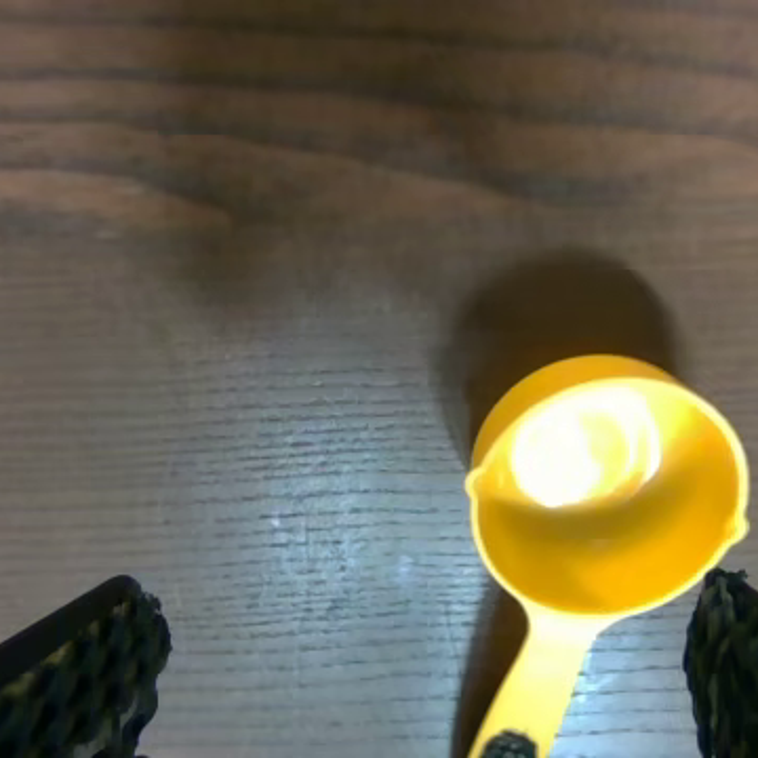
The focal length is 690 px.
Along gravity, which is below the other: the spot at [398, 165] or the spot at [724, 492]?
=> the spot at [398, 165]
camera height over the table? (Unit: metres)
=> 0.178 m
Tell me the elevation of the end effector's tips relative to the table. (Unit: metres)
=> 0.092 m
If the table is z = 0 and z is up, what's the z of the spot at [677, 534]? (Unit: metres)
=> 0.019 m
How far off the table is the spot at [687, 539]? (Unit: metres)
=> 0.022 m
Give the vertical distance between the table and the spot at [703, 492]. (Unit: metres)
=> 0.021 m
